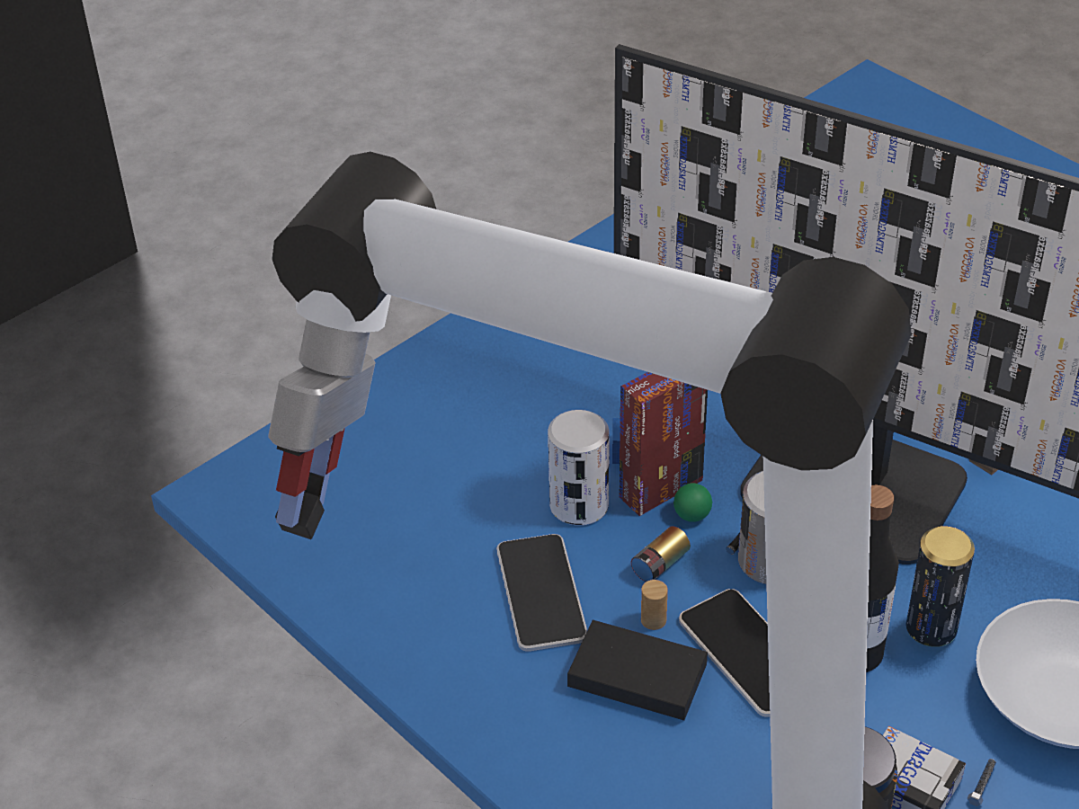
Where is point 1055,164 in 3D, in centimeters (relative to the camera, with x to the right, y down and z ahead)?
(70.5, -32.8, 248.9)

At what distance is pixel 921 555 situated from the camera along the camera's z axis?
1.816m

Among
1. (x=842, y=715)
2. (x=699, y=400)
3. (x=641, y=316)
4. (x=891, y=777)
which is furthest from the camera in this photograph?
(x=699, y=400)

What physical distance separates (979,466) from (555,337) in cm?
89.5

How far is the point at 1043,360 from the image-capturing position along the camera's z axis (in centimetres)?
180.0

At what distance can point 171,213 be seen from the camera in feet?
12.136

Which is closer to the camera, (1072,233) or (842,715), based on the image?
(842,715)

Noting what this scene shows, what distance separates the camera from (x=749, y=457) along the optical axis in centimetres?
209.4

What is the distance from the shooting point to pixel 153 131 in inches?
153.98

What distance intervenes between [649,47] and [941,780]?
2.648m

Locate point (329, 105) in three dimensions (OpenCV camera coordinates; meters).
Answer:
(-0.458, -0.652, 3.968)

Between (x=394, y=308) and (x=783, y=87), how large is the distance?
42.76 inches

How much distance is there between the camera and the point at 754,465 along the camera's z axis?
2.071m

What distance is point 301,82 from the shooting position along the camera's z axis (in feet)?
13.245

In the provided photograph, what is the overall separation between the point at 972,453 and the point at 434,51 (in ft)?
8.036

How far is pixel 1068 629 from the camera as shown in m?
1.872

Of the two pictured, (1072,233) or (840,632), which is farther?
(1072,233)
